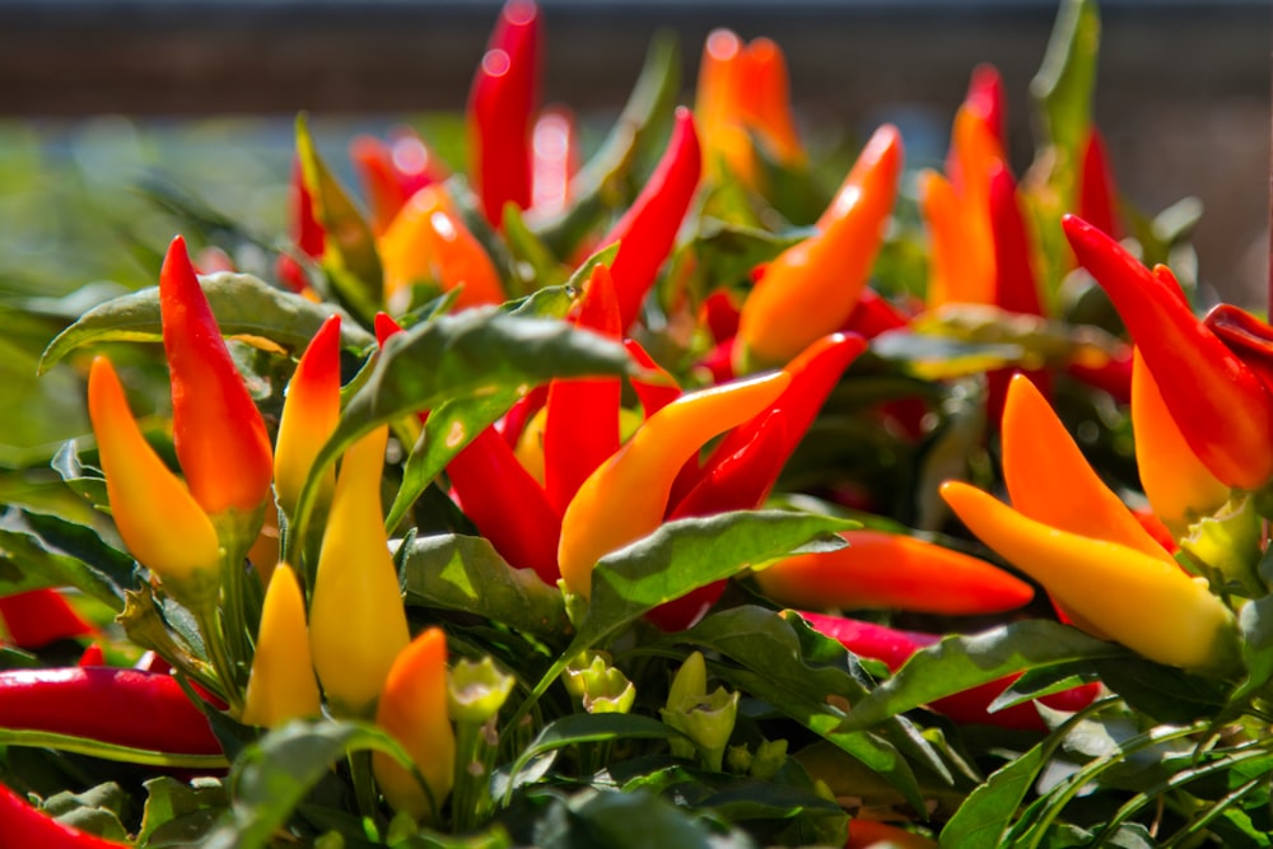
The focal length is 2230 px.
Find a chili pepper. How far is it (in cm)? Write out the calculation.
Position in the image: (210, 406)
Opposite edges: (172, 241), (248, 544)
Size in pixels = √((248 − 172)² + (544 − 241)²) = 312 px
Actual size ≈ 4.4 cm
Depth = focal length × actual size / size in pixels = 2230 × 4.4 / 312 = 31.4 cm
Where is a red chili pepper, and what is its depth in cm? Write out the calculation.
Position in the image: (956, 703)
Opposite edges: (801, 616), (1081, 708)
Size in pixels = √((1081 − 801)² + (708 − 616)²) = 295 px
Actual size ≈ 4.6 cm
Depth = focal length × actual size / size in pixels = 2230 × 4.6 / 295 = 34.8 cm
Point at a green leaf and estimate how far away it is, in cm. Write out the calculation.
Position in the image: (227, 308)
Opposite edges: (49, 344), (369, 334)
Size in pixels = √((369 − 49)² + (344 − 334)²) = 320 px
Actual size ≈ 5.0 cm
Depth = focal length × actual size / size in pixels = 2230 × 5.0 / 320 = 34.8 cm
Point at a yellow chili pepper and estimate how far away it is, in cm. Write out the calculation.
Position in the image: (1109, 583)
Opposite edges: (941, 491), (1234, 654)
Size in pixels = √((1234 − 941)² + (654 − 491)²) = 335 px
Actual size ≈ 4.7 cm
Depth = focal length × actual size / size in pixels = 2230 × 4.7 / 335 = 31.3 cm
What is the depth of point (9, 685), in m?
0.319
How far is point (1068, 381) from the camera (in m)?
0.440
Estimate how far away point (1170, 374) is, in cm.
32.5
